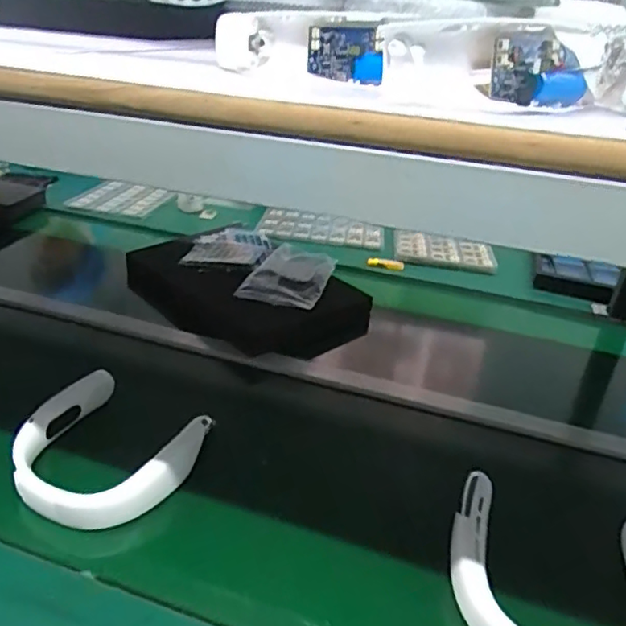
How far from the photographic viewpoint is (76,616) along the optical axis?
51.9 centimetres

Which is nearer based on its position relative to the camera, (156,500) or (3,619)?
(3,619)

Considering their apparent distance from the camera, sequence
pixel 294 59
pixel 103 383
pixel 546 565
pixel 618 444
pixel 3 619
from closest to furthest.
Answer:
pixel 294 59
pixel 3 619
pixel 103 383
pixel 618 444
pixel 546 565

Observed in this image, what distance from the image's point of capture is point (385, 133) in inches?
11.58

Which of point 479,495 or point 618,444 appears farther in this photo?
point 618,444

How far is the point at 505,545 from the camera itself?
142.6 cm

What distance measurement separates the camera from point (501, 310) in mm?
1308

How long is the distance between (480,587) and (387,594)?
0.290ft

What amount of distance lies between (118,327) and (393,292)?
0.618 meters

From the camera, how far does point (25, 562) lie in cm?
55.6

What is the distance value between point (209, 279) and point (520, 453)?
87.5cm

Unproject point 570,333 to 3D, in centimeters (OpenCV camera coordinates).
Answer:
(55.5, 4.3, 126.0)

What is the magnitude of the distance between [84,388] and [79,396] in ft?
0.041

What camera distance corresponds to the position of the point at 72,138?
365mm

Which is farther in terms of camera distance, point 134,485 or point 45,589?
point 134,485

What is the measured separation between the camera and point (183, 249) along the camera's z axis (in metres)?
1.209

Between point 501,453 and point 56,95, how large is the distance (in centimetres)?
135.1

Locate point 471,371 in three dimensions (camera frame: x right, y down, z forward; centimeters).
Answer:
(36.6, 13.4, 134.8)

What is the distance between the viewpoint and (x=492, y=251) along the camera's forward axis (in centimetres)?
138.9

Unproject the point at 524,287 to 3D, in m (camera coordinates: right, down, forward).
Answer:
(0.483, -0.060, 1.328)

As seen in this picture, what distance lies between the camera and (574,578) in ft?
4.467

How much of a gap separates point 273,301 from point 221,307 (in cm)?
9.4

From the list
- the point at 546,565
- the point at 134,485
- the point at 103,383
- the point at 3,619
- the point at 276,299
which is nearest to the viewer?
the point at 3,619
